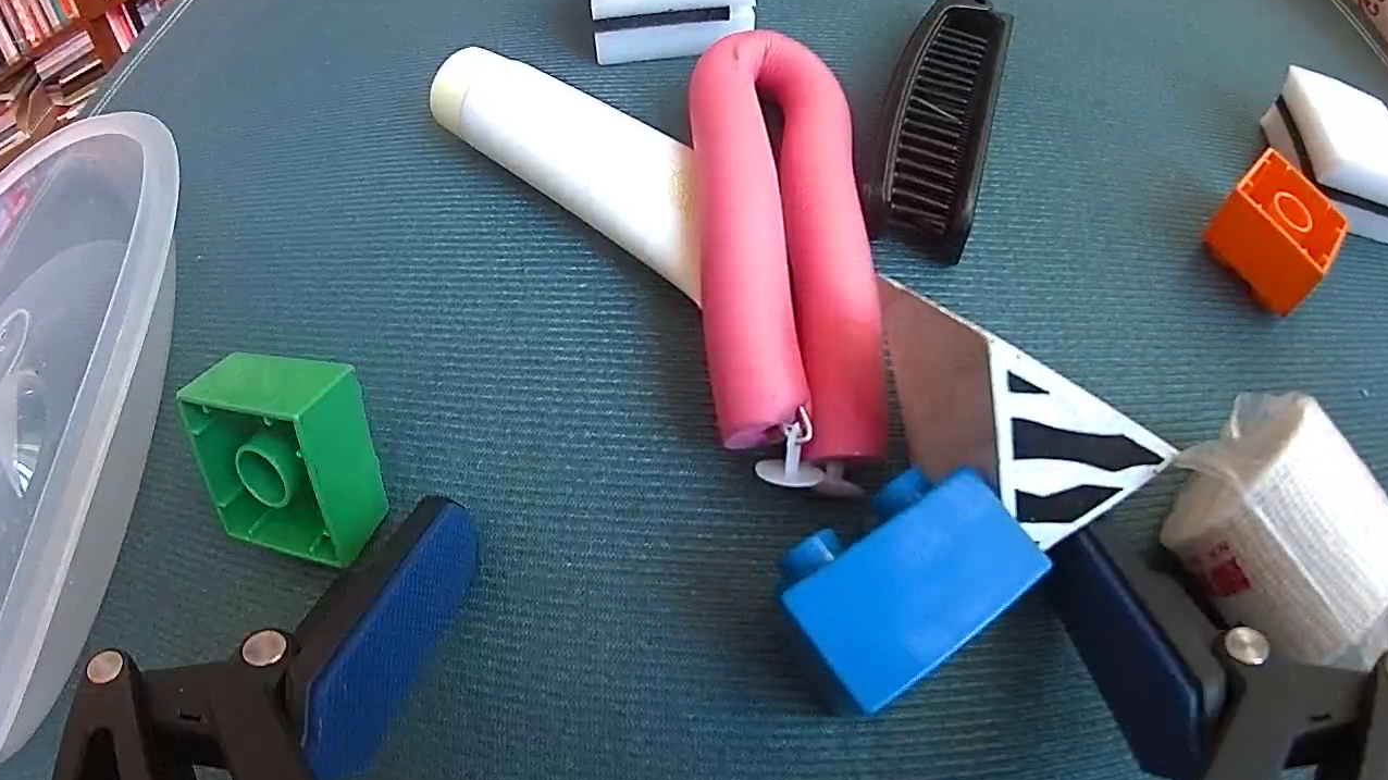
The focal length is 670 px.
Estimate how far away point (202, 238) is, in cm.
15.0
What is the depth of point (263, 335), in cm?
13.1
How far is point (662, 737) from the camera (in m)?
0.089
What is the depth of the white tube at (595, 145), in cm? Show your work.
True size: about 2.5 cm
Opposite edges: (556, 202), (619, 111)
Size in pixels = sqrt((619 - 556)^2 + (202 - 111)^2) = 111 px
Distance from the camera = focal length * true size / size in pixels = 670 * 2.5 / 111 = 15.1 cm
